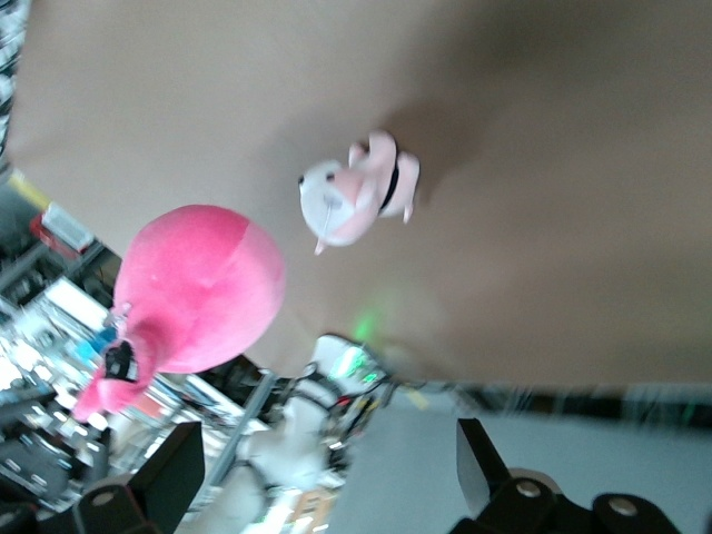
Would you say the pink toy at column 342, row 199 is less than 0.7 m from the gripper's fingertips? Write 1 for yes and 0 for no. 1
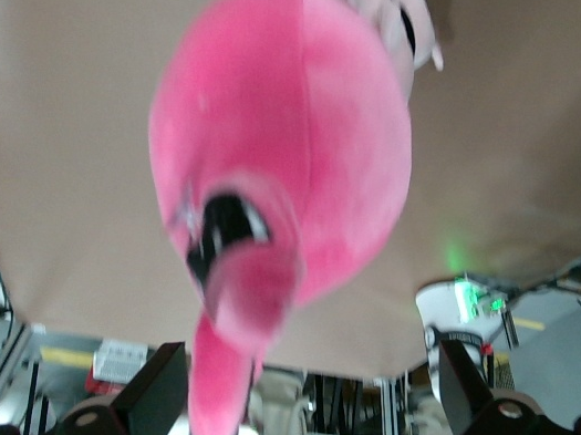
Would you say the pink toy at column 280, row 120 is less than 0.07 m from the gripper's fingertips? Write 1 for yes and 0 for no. 0
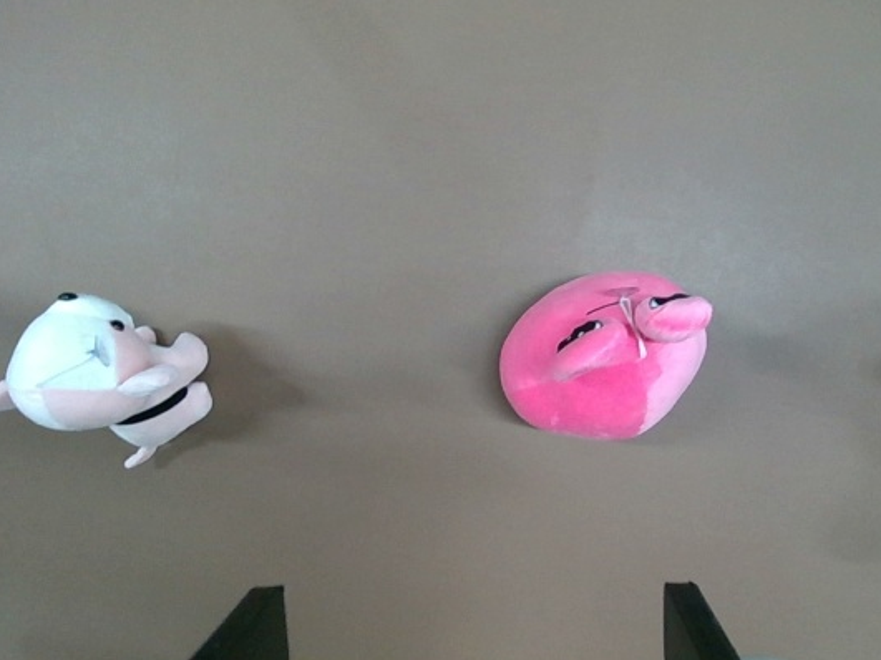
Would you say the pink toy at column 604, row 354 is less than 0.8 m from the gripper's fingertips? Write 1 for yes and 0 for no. 1
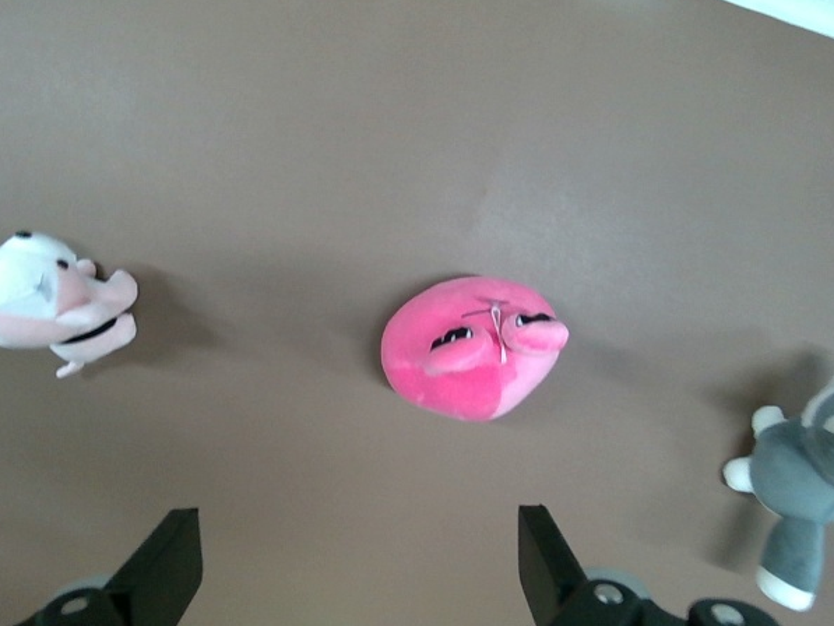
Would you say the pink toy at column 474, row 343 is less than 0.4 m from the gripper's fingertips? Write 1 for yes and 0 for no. 1
